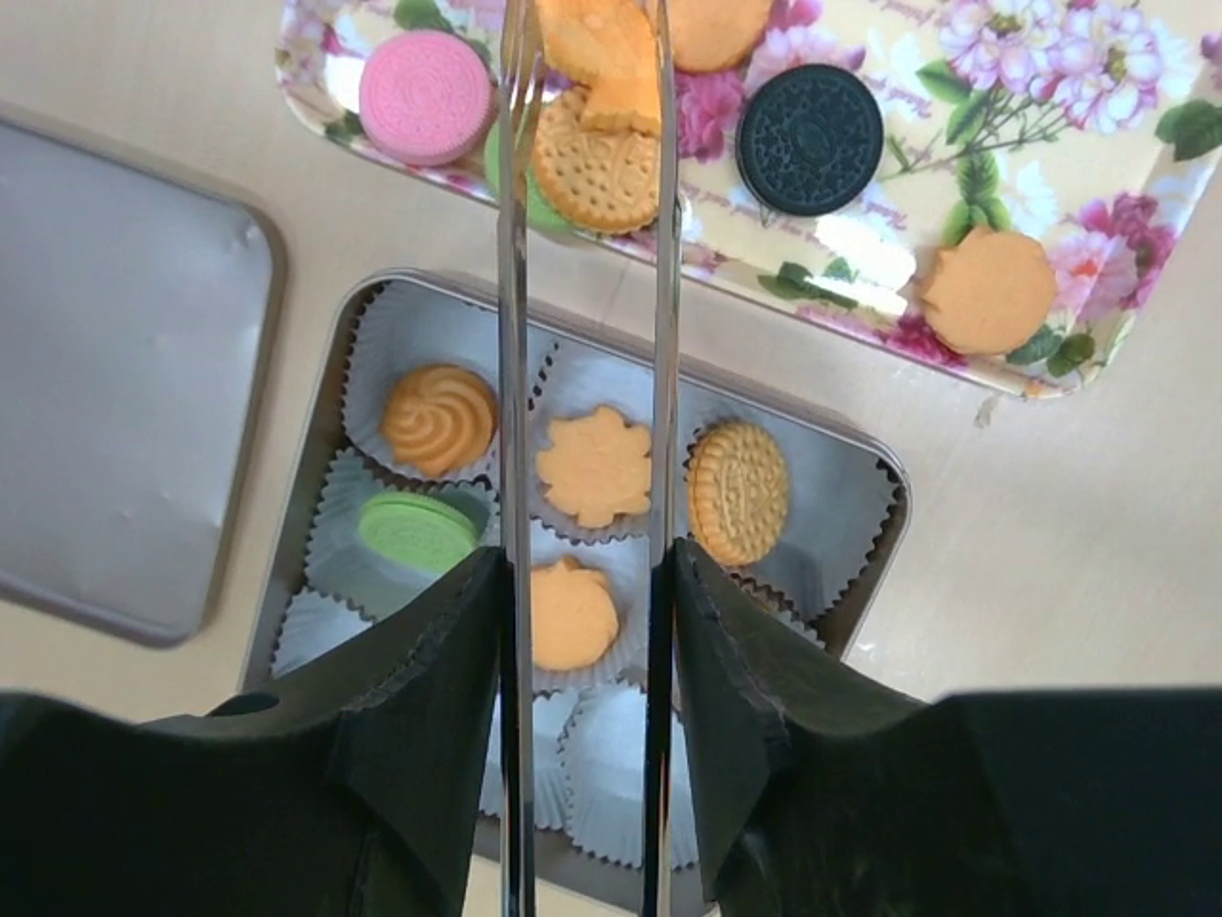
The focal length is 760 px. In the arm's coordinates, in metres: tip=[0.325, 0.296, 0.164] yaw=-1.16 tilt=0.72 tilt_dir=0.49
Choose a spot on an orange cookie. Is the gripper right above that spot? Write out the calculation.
Orange cookie: at (596, 476)
Spot straight below the gripper: (624, 465)
Error right in the image ≈ -0.010 m
Error up in the image ≈ -0.003 m
Image right, in the arm's axes = (cos(yaw), sin(yaw)) = (cos(-1.16), sin(-1.16)) = (0.399, -0.917)
Image up, in the arm's axes = (-sin(yaw), cos(yaw)) = (0.917, 0.399)
Move = error right · image right + error up · image up = -0.010 · (0.399, -0.917) + (-0.003) · (0.917, 0.399) = (-0.007, 0.008) m
New position = tip + move = (0.325, 0.296) + (-0.007, 0.008) = (0.318, 0.304) m
Distance to move = √((-0.007)² + 0.008²) = 0.011 m
Lined up (within 0.02 m)? 0.011 < 0.02, so yes
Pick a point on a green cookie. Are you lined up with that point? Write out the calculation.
Green cookie: at (413, 530)
Spot straight below the gripper: (624, 465)
Error right in the image ≈ -0.075 m
Error up in the image ≈ -0.021 m
Image right, in the arm's axes = (cos(yaw), sin(yaw)) = (cos(-1.16), sin(-1.16)) = (0.399, -0.917)
Image up, in the arm's axes = (-sin(yaw), cos(yaw)) = (0.917, 0.399)
Move = error right · image right + error up · image up = -0.075 · (0.399, -0.917) + (-0.021) · (0.917, 0.399) = (-0.049, 0.060) m
New position = tip + move = (0.325, 0.296) + (-0.049, 0.060) = (0.276, 0.356) m
Distance to move = √((-0.049)² + 0.060²) = 0.077 m
Lined up (within 0.02 m)? 0.077 ≥ 0.02, so no
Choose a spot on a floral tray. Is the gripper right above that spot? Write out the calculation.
Floral tray: at (1058, 123)
Spot straight below the gripper: (624, 465)
Error right in the image ≈ 0.144 m
Error up in the image ≈ 0.112 m
Image right, in the arm's axes = (cos(yaw), sin(yaw)) = (cos(-1.16), sin(-1.16)) = (0.399, -0.917)
Image up, in the arm's axes = (-sin(yaw), cos(yaw)) = (0.917, 0.399)
Move = error right · image right + error up · image up = 0.144 · (0.399, -0.917) + 0.112 · (0.917, 0.399) = (0.160, -0.087) m
New position = tip + move = (0.325, 0.296) + (0.160, -0.087) = (0.485, 0.209) m
Distance to move = √(0.160² + (-0.087)²) = 0.182 m
Lined up (within 0.02 m)? 0.182 ≥ 0.02, so no
